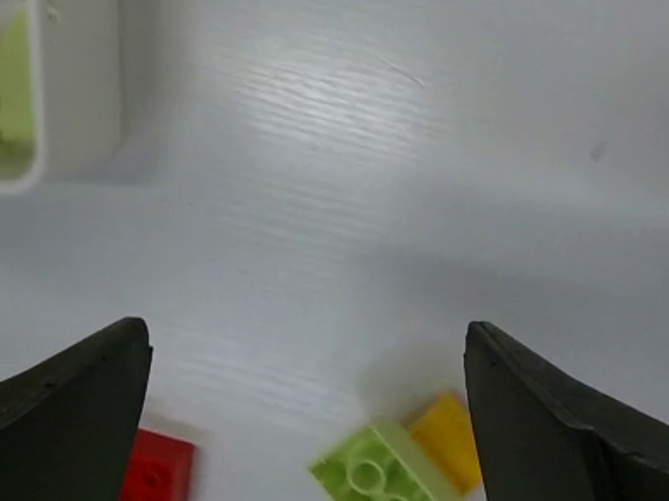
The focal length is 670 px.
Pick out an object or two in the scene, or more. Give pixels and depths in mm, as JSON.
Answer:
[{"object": "narrow container", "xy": [84, 33], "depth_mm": 241}]

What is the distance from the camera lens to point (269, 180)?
0.263 metres

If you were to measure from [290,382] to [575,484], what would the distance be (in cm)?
20.2

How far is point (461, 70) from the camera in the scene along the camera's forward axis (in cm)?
23.8

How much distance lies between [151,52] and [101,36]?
0.020m

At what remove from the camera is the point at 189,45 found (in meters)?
0.262

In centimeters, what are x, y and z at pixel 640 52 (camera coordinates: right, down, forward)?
(10.2, -6.6, 22.3)

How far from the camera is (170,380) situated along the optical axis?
0.291 metres

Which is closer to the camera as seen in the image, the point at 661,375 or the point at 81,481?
the point at 81,481

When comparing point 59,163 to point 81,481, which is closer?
point 81,481

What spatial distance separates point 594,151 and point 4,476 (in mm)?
207

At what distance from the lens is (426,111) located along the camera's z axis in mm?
244

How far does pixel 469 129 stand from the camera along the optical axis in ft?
0.791

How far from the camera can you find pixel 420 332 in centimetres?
25.9

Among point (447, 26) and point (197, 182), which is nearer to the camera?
point (447, 26)

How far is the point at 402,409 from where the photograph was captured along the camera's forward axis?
267mm

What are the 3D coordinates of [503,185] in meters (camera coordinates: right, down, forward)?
(0.061, -0.023, 0.242)
